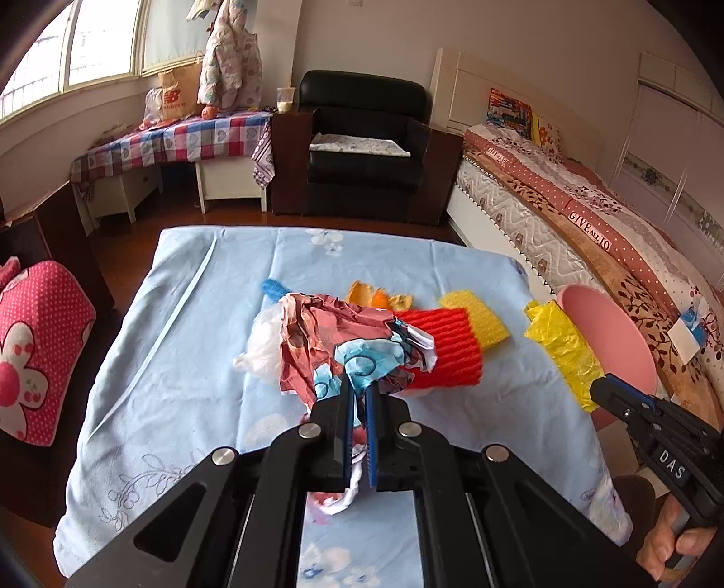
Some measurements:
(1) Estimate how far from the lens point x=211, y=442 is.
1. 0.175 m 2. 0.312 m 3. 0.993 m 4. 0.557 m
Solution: 1
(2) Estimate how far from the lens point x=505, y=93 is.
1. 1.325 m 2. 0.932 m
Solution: 1
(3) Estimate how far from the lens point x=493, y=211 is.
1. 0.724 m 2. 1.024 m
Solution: 2
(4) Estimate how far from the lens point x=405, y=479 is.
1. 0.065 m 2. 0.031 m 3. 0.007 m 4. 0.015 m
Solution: 1
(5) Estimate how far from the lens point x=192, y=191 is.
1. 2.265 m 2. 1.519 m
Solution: 2
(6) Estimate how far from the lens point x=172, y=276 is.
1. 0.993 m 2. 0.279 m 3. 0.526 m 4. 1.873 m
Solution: 2
